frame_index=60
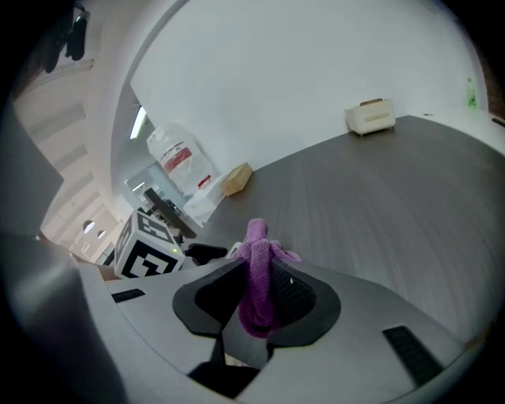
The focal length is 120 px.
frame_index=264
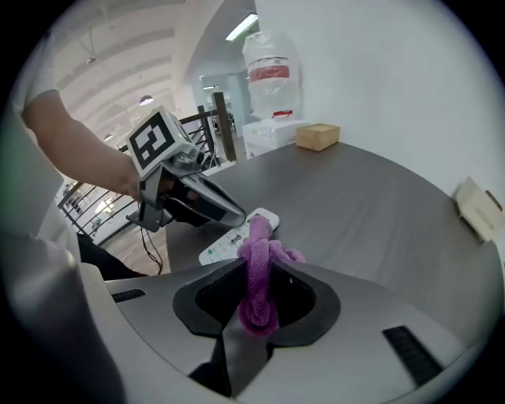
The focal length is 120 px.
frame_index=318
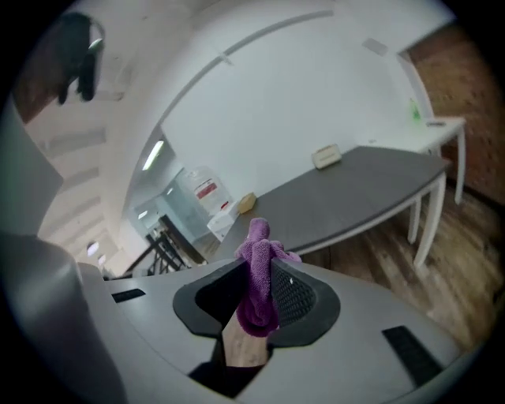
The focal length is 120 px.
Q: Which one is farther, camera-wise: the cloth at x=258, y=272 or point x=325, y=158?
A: Point x=325, y=158
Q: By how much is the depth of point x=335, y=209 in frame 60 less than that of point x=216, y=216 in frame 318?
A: 82.1 cm
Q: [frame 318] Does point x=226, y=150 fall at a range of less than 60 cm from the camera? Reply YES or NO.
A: NO
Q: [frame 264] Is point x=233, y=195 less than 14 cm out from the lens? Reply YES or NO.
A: NO
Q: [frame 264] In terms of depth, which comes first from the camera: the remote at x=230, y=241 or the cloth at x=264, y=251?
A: The cloth
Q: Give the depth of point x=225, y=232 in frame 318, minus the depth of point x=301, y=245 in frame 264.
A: 86.9 cm
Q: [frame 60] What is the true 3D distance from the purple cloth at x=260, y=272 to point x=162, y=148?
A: 77.8 cm
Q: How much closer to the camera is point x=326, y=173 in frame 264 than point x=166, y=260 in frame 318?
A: 208.0 cm
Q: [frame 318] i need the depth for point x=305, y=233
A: 38.4 cm
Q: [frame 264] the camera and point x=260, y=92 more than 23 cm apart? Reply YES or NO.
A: YES
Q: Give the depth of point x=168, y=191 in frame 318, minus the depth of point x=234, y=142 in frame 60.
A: 287.0 cm
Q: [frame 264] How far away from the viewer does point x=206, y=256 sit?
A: 14.6 cm
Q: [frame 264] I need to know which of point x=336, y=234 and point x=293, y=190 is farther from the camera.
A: Point x=293, y=190
